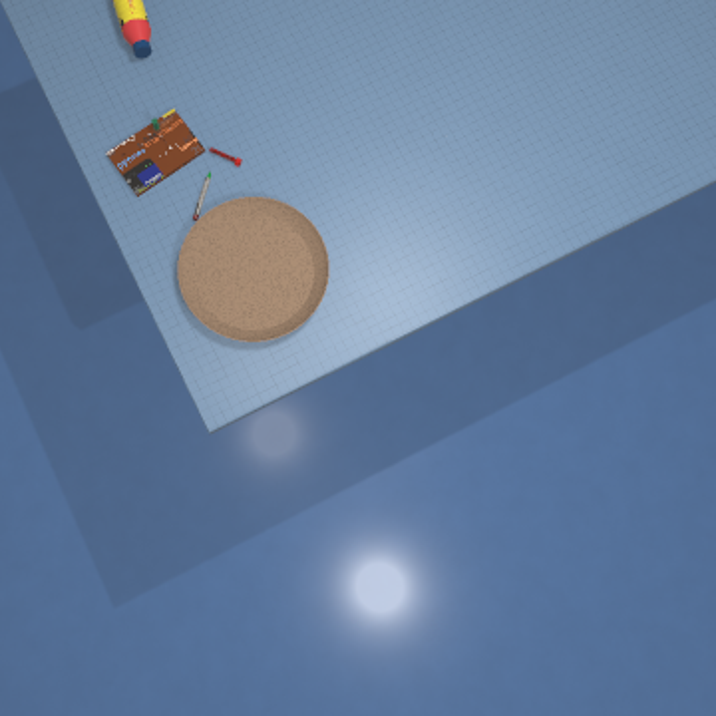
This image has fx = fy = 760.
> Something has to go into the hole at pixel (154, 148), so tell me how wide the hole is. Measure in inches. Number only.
2
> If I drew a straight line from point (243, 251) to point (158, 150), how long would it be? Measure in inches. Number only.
9
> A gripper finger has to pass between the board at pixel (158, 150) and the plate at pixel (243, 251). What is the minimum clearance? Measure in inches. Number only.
4
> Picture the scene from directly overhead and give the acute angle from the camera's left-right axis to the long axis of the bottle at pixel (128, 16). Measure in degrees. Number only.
72
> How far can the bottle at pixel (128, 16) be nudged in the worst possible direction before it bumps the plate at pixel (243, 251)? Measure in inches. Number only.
12
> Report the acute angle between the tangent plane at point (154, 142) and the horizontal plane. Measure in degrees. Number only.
6
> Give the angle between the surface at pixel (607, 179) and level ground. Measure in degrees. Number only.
0
